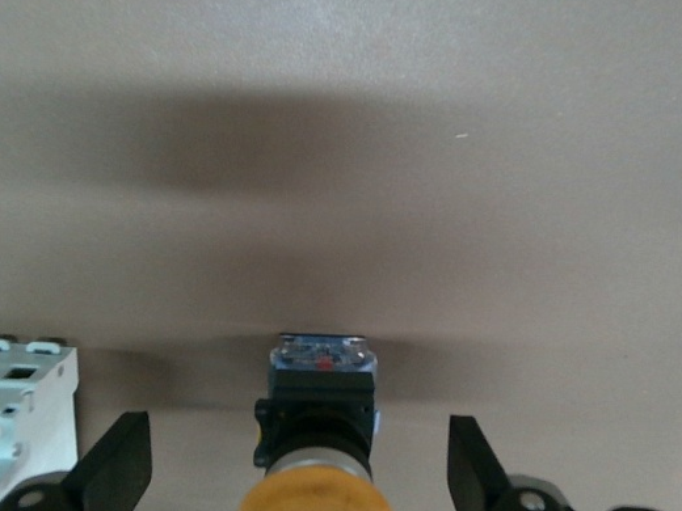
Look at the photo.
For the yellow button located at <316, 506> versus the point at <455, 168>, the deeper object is the point at <455, 168>.
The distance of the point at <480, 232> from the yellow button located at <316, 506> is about 4.2 in.
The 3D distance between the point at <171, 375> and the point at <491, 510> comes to 5.0 in.
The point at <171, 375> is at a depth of 7.5 in.
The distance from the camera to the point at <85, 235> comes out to 6.7 in.
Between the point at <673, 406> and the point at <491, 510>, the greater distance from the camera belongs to the point at <673, 406>.
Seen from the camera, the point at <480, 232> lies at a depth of 7.1 in.
